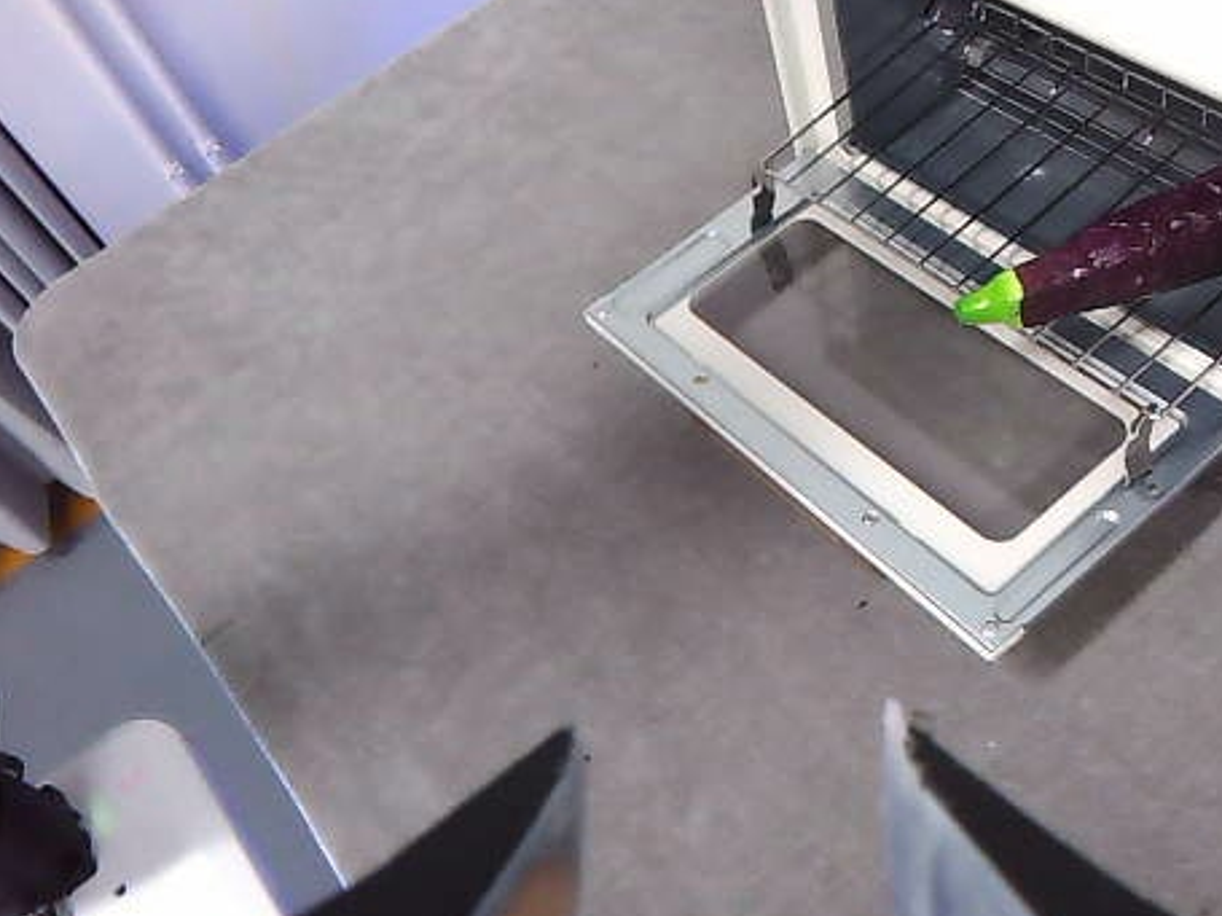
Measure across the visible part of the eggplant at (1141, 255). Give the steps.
Actual size ~ 3.8 cm
Endpoints: (1121, 207), (1157, 291)
Size in the image = sqrt((1157 - 1121)**2 + (291 - 207)**2) = 91 px
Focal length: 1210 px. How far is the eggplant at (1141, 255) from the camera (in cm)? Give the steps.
Distance from the camera = focal length * actual size / size in the image = 1210 * 3.8 / 91 = 50.5 cm
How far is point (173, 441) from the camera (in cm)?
69.3
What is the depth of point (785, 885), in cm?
49.8
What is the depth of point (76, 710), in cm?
154.7
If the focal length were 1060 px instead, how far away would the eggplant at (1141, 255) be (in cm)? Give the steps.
Distance from the camera = focal length * actual size / size in the image = 1060 * 3.8 / 91 = 44.3 cm
